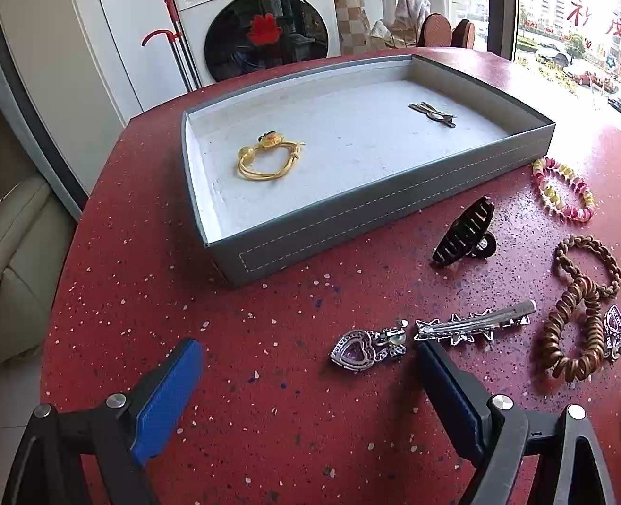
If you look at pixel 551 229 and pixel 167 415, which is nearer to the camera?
pixel 167 415

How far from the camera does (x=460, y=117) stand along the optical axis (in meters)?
0.239

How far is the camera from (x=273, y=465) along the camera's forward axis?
0.318 feet

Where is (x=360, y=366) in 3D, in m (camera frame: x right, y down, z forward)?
(0.021, 0.048, 0.115)

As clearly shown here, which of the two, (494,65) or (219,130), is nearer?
(219,130)

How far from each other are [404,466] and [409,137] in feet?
0.745

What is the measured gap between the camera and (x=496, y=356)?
0.110 metres

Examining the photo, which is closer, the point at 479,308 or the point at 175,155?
the point at 479,308

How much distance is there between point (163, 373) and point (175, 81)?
1224 mm

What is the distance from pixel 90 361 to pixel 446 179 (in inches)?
9.87

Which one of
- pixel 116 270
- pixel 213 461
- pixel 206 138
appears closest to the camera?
pixel 213 461

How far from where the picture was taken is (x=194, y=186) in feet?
0.555

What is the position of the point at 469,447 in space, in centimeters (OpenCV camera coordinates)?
(4.4, 5.3, 5.8)

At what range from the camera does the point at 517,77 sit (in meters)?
0.346

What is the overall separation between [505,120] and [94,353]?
398 millimetres

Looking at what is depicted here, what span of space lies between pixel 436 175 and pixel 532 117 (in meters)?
0.164

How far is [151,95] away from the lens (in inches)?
36.75

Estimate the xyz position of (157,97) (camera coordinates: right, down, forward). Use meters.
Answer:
(-0.623, -0.637, 0.949)

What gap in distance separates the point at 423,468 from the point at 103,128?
1052mm

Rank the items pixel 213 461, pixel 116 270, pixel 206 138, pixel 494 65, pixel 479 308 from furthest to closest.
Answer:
1. pixel 494 65
2. pixel 206 138
3. pixel 116 270
4. pixel 479 308
5. pixel 213 461

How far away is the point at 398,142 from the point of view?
0.709ft

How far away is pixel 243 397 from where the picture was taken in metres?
0.118

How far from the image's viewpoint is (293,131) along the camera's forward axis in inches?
9.77
